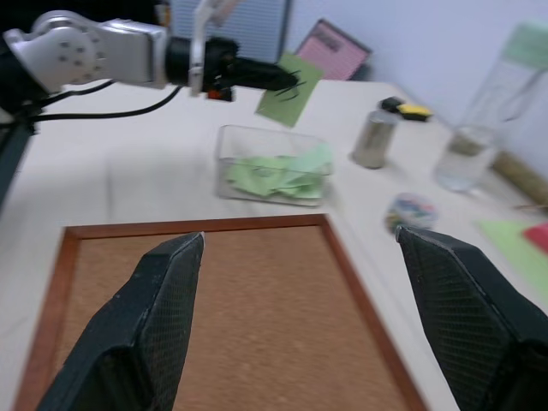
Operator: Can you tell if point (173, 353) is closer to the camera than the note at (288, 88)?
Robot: Yes
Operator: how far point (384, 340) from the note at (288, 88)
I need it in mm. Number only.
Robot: 269
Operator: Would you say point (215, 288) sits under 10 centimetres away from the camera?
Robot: No
